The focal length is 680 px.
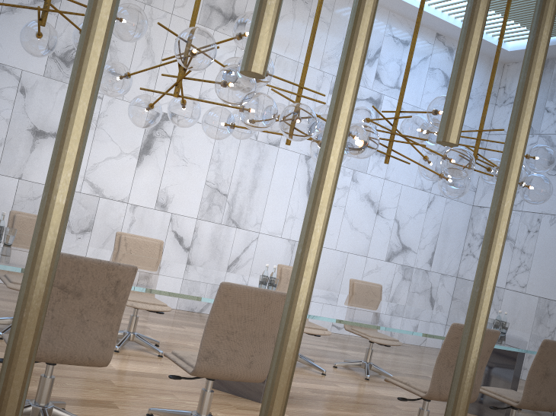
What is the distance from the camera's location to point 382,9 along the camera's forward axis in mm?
10352

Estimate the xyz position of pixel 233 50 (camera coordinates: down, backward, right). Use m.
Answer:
(-2.13, -9.11, -0.60)

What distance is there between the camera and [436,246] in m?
11.4

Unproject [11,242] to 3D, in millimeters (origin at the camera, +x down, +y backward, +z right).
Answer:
(230, -4438, -1785)

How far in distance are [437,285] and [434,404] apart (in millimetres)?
4833

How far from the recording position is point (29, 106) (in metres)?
7.79

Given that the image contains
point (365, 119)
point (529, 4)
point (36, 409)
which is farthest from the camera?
point (529, 4)

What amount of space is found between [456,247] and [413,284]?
1087 millimetres

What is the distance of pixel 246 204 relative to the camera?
943 centimetres

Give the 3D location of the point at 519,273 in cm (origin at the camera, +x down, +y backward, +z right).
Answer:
(101, -1068, 372)

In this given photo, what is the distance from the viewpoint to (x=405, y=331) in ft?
16.5

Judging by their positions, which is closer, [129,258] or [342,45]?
[129,258]

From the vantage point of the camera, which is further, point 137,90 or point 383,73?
point 383,73

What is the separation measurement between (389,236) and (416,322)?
16.2 feet

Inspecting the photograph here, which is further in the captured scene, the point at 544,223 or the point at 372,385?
the point at 544,223

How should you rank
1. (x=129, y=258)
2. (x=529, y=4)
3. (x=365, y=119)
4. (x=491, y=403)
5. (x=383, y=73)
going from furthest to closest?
(x=383, y=73) → (x=529, y=4) → (x=491, y=403) → (x=365, y=119) → (x=129, y=258)

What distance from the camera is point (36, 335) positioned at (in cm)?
50

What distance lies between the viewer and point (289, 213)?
980 centimetres

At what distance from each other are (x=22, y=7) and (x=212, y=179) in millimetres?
4974

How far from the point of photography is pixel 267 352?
4.05m

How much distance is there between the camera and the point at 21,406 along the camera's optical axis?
0.50 m

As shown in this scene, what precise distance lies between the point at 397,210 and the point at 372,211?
507mm

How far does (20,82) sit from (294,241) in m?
4.36
